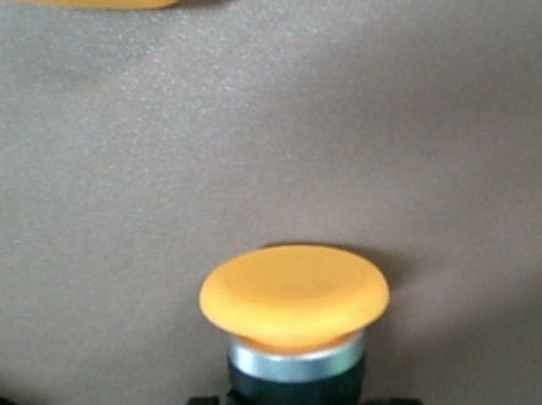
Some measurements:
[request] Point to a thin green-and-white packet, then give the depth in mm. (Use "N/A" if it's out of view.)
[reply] N/A
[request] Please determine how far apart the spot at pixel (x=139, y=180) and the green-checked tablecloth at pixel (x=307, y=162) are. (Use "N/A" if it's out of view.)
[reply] N/A
[request] Find a yellow button and give the pixel. (Use "N/A" if it's out of view.)
[reply] (x=293, y=340)
